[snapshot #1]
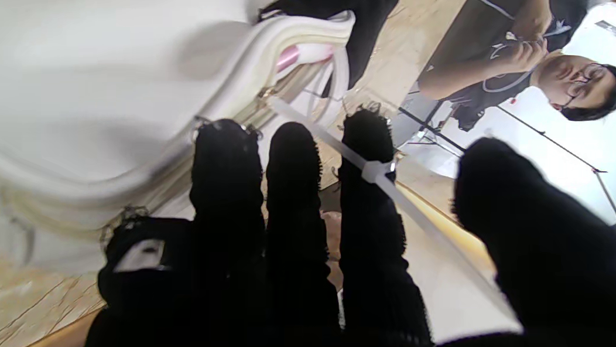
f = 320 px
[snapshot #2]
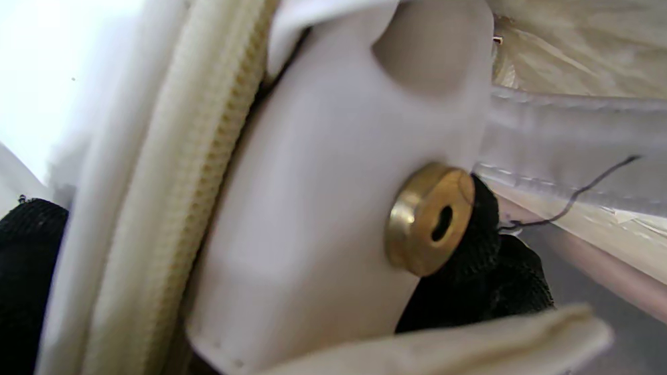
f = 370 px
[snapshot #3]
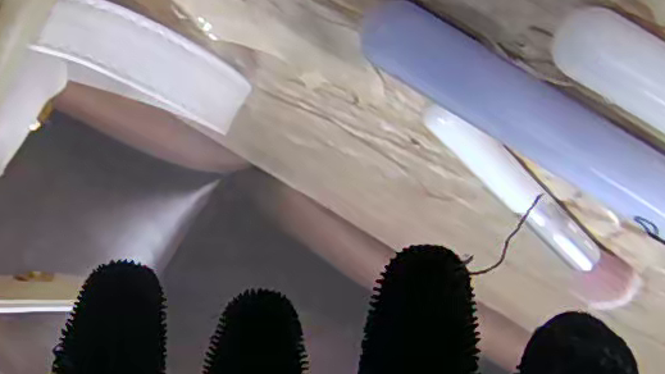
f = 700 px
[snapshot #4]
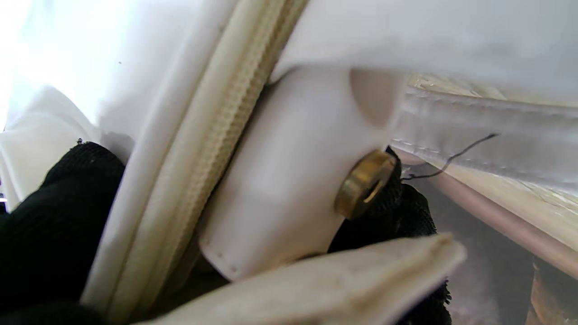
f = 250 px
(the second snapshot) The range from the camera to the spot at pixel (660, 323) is 355 mm.
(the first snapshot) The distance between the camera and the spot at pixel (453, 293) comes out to 709 mm.
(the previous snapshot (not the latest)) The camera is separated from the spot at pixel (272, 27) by 213 mm.
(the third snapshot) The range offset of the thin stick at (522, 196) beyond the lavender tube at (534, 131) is 62 mm.
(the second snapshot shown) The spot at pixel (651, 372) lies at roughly 344 mm from the camera.
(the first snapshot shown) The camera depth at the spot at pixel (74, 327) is 388 mm.
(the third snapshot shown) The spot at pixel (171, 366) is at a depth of 465 mm.
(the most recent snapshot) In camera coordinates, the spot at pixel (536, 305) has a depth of 336 mm.
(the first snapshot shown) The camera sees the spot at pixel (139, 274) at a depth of 70 mm.
